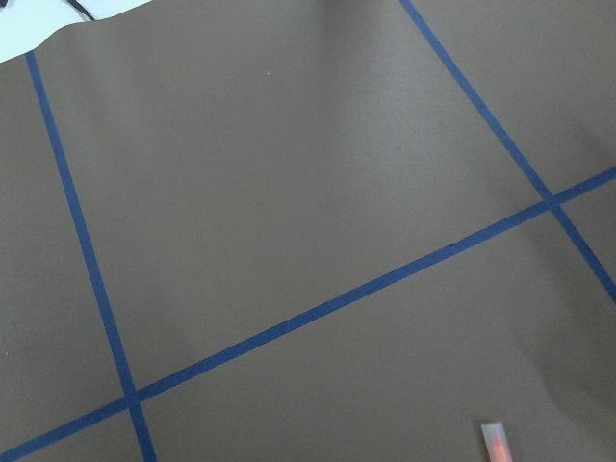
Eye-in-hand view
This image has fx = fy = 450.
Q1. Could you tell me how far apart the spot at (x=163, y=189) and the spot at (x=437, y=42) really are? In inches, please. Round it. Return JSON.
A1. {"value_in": 12}

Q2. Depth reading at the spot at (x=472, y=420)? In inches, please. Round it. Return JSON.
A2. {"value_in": 14}

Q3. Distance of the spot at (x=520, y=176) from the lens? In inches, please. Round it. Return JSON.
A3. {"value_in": 16}

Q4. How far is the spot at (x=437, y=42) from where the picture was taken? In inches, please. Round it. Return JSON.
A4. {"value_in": 18}

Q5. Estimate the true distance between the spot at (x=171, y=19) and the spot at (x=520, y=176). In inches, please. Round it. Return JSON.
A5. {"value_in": 16}

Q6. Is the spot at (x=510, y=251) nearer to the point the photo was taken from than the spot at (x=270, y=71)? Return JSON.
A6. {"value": true}

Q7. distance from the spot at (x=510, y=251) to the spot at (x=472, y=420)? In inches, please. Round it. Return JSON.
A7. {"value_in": 6}

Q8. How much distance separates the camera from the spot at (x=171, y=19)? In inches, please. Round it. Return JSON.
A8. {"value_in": 20}

